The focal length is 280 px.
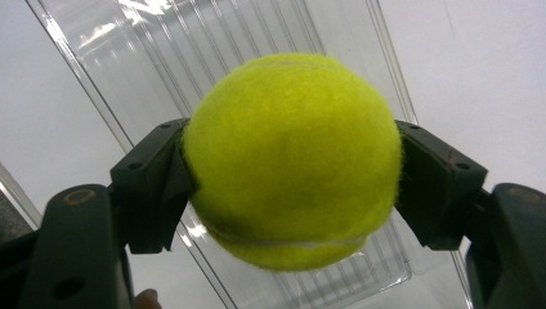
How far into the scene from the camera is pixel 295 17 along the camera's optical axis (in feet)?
0.515

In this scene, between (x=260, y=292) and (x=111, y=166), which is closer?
(x=111, y=166)

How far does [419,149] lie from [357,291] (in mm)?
167

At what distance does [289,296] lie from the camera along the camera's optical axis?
20.5 cm

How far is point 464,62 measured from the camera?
16.9cm

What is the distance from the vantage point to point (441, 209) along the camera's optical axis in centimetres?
7.1

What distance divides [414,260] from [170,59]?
0.214 meters

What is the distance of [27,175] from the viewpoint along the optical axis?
0.562ft

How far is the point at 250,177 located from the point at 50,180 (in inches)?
6.88

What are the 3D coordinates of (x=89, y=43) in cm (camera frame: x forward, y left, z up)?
(15.4, 10.2, 6.2)

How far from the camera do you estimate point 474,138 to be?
0.182m

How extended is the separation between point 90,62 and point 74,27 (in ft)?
0.063

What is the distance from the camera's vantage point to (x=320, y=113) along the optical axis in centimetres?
5.9

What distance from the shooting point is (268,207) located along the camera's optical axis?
0.063 m

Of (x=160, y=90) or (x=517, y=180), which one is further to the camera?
(x=517, y=180)

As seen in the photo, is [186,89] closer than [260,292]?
Yes

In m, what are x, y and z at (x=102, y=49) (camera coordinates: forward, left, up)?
(0.156, 0.096, 0.059)

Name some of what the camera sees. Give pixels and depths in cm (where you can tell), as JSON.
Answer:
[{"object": "yellow tennis ball", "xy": [292, 157], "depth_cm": 5.8}, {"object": "white table", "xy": [489, 71], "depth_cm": 17.2}, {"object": "clear plastic tray", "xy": [160, 58]}]
